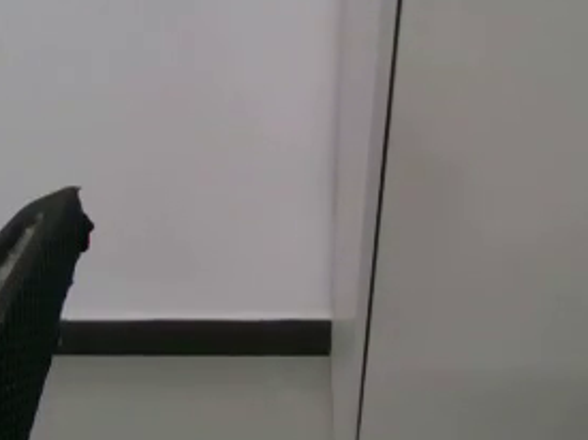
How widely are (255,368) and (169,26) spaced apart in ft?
1.724

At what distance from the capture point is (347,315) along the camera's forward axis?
27.67 inches

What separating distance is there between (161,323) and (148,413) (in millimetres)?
129

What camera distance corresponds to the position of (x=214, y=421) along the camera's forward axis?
3.235ft

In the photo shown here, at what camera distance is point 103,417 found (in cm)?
98.5

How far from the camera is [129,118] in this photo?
822mm

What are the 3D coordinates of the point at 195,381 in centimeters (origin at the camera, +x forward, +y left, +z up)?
(102.8, 15.0, -24.0)

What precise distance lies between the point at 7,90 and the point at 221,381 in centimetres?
50.3

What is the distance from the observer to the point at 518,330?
628mm

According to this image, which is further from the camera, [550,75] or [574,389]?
[574,389]

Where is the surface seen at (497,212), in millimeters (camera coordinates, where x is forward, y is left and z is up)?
(540, -155, 6)

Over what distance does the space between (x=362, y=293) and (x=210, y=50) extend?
34.5 cm

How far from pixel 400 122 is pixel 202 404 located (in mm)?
652

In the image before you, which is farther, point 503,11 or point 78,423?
point 78,423

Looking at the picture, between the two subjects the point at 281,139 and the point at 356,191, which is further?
the point at 281,139

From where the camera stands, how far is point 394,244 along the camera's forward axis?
0.557 m

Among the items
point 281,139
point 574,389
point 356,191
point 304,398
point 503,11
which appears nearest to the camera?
point 503,11

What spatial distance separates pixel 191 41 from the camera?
0.767 m

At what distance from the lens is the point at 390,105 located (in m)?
0.479

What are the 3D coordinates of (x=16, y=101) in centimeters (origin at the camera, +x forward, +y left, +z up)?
(80.5, 32.5, 13.7)

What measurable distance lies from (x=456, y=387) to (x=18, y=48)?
0.590m

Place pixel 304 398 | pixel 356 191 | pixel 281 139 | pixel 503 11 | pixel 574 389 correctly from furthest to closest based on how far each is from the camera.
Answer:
pixel 304 398, pixel 281 139, pixel 574 389, pixel 356 191, pixel 503 11

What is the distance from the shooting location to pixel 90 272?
96.6cm
